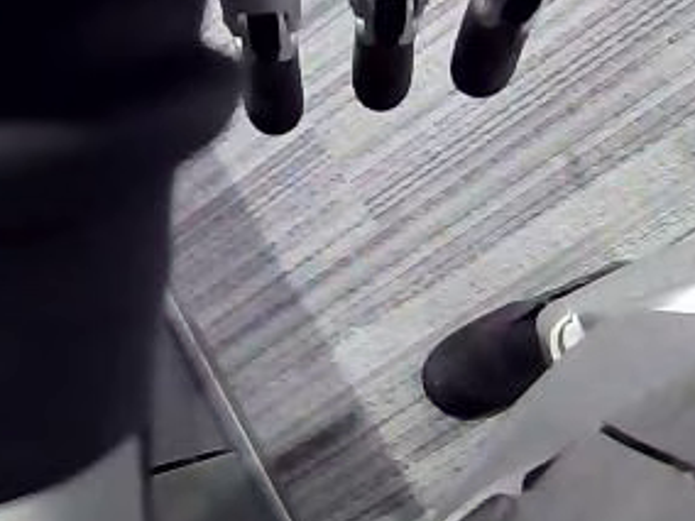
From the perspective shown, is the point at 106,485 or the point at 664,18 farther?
the point at 664,18

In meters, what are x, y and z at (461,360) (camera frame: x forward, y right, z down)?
(0.557, 0.083, 0.074)

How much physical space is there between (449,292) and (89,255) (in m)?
0.545

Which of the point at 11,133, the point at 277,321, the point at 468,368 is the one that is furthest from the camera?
the point at 277,321

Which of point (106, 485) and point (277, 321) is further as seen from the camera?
point (277, 321)

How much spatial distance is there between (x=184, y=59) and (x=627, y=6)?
605 mm

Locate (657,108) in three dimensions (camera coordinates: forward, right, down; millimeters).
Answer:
(580, 232, -115)

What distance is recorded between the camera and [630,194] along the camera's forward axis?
58.0 centimetres

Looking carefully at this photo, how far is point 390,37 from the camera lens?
0.210 meters

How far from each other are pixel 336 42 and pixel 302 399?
0.304m

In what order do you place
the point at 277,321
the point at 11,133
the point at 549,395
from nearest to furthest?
the point at 11,133, the point at 549,395, the point at 277,321

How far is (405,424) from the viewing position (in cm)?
59.4

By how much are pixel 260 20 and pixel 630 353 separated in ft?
0.472

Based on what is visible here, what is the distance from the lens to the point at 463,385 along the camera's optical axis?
557 millimetres

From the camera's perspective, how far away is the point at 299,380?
614 millimetres

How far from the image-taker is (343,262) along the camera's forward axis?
616mm

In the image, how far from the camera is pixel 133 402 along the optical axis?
0.076m

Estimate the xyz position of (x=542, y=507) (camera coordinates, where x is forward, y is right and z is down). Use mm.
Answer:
(111, 28, 36)

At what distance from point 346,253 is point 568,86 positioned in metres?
0.218

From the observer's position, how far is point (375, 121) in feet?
2.038

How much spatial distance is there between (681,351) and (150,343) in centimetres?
17.4

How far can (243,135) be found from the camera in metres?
0.644

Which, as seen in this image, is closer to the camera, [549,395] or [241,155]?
[549,395]
